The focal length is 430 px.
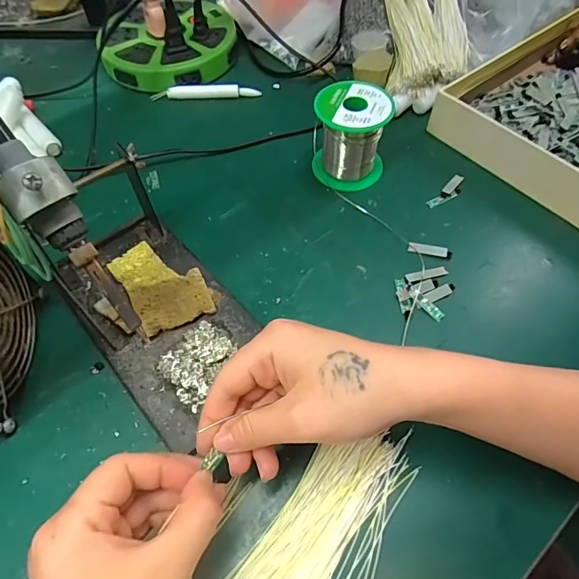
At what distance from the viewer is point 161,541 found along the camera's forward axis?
0.637ft

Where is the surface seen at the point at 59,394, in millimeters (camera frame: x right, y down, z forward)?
(-163, 74, 306)

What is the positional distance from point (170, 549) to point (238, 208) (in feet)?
0.912

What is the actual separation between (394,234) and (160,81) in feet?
1.001

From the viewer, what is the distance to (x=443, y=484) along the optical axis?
0.270 meters

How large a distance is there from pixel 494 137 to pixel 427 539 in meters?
0.335

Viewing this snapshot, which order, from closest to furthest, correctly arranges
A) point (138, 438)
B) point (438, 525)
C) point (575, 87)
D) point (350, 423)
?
point (350, 423), point (438, 525), point (138, 438), point (575, 87)

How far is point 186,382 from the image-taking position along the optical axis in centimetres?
29.6

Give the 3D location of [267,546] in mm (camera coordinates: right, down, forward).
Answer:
(-13, 149, 250)

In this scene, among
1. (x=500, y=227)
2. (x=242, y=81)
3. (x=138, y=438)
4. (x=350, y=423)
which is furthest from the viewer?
(x=242, y=81)

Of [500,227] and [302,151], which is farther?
[302,151]

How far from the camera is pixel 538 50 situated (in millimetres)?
469

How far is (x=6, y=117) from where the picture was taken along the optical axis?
0.409 metres

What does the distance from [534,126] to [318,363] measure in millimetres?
338

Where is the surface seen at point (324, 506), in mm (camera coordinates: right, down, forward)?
(21, 130, 258)

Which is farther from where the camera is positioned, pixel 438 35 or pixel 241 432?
pixel 438 35

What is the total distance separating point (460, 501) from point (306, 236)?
0.751 ft

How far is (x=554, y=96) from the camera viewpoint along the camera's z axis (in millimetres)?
406

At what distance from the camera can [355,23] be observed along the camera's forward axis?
18.90 inches

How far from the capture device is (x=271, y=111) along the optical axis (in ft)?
1.529

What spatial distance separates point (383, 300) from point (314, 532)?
0.568ft

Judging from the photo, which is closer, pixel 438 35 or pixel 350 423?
pixel 350 423

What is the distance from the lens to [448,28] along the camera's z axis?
0.443 meters
